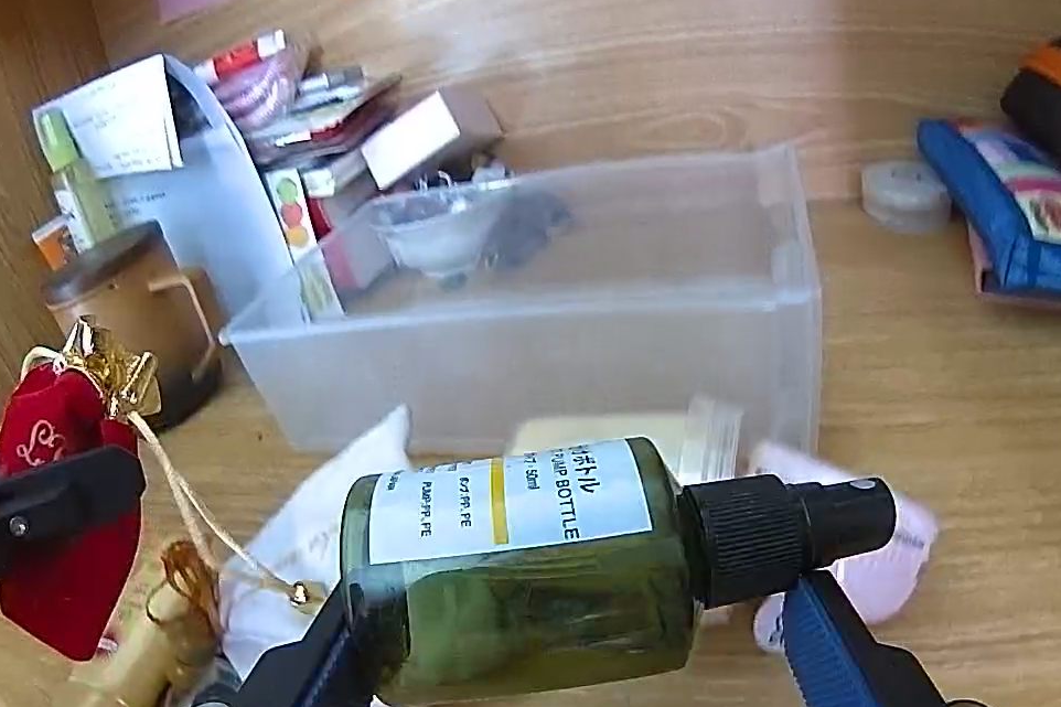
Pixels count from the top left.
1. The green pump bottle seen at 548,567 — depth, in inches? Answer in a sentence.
Relative to the camera, the green pump bottle seen at 548,567 sits at a depth of 3.7 inches.
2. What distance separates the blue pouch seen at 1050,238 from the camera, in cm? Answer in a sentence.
The blue pouch seen at 1050,238 appears at a camera distance of 25.9 centimeters.
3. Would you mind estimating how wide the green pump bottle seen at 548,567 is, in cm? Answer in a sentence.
From the image, the width of the green pump bottle seen at 548,567 is estimated at 3.7 centimeters.
